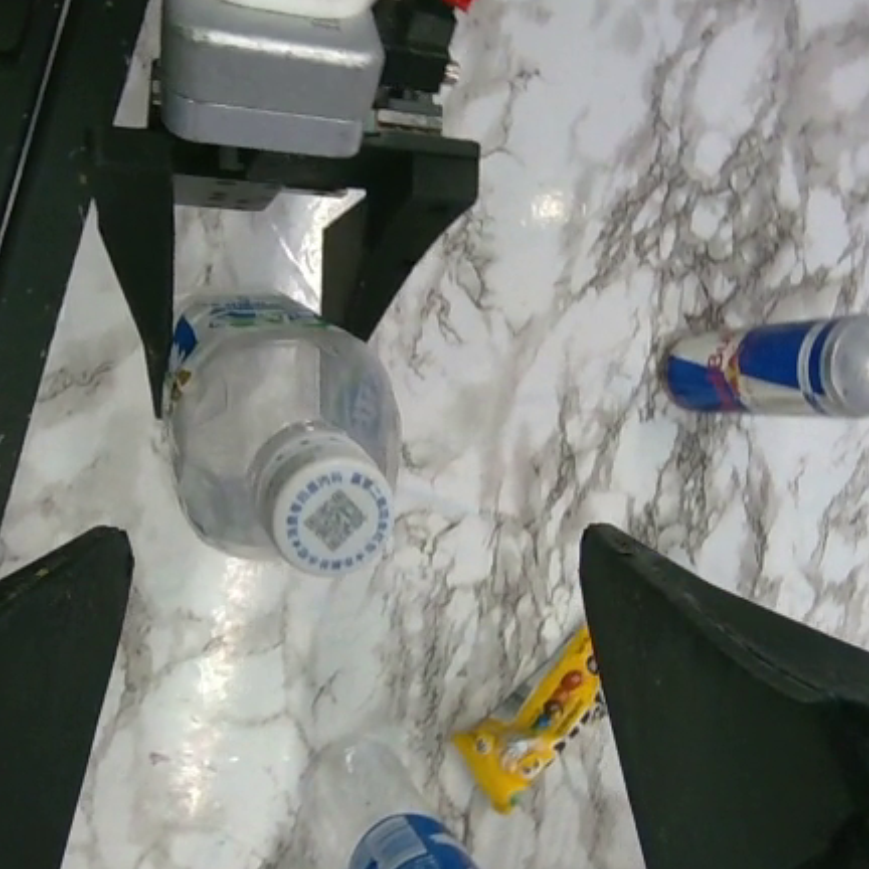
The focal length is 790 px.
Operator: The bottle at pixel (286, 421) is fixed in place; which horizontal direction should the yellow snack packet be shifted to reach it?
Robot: left
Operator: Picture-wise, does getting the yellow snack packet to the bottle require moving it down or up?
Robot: up
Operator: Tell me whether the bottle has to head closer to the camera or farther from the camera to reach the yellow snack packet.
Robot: farther
